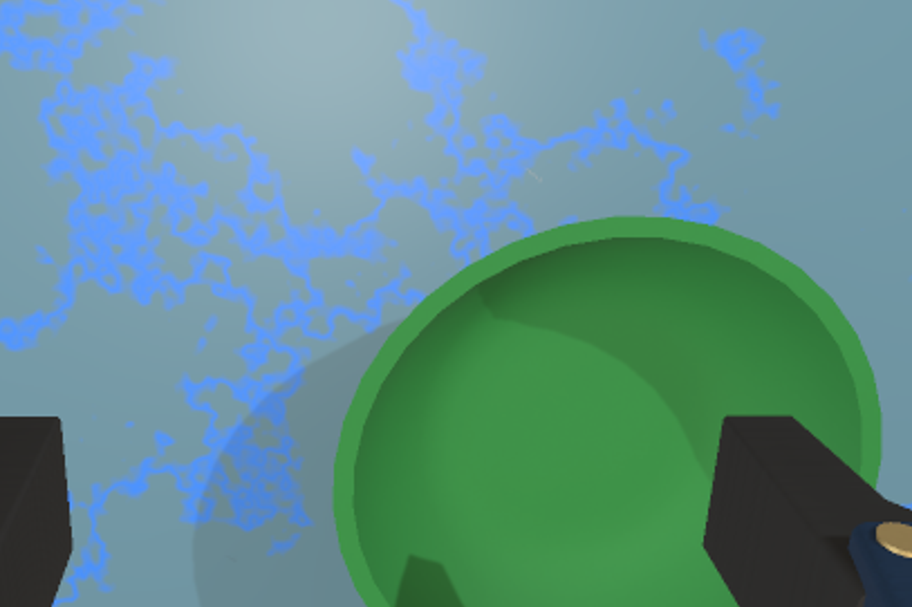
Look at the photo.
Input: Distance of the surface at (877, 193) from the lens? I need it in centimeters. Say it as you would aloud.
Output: sixteen centimetres
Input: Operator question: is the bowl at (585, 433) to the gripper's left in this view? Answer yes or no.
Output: no
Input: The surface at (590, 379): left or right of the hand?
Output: right
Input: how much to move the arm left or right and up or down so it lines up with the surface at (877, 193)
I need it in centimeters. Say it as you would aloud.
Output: right by eight centimetres and up by two centimetres
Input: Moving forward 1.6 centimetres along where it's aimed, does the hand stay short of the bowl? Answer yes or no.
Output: yes
